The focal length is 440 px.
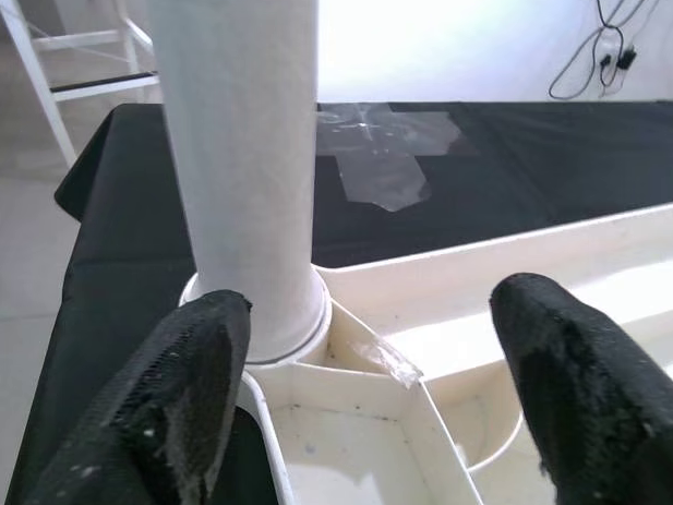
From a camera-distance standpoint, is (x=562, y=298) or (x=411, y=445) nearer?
(x=562, y=298)

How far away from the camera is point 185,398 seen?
6.7 cm

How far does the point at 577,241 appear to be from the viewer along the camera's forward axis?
259mm

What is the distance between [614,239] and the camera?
0.270 m

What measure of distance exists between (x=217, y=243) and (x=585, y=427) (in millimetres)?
115

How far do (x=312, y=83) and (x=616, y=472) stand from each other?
0.114 metres

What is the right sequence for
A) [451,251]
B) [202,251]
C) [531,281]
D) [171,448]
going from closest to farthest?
[171,448] → [531,281] → [202,251] → [451,251]

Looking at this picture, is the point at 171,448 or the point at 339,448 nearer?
the point at 171,448

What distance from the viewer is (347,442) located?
17.9cm

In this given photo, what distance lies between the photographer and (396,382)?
0.569 feet

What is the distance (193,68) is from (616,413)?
0.377 feet

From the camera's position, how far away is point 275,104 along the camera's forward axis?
4.74 inches

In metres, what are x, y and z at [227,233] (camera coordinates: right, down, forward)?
(-0.035, -0.006, 0.143)

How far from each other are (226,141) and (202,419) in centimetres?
7.7

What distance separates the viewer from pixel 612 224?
0.263 metres

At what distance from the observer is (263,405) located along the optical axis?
0.151 m

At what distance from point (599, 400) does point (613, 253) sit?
248mm

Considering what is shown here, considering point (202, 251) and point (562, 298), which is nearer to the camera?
point (562, 298)

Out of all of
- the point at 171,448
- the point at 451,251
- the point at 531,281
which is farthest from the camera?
the point at 451,251

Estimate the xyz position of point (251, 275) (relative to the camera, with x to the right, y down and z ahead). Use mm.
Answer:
(-30, 8, 155)

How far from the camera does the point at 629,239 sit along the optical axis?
0.898 feet

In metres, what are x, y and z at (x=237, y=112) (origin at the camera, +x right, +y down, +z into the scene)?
(-0.027, -0.038, 0.119)
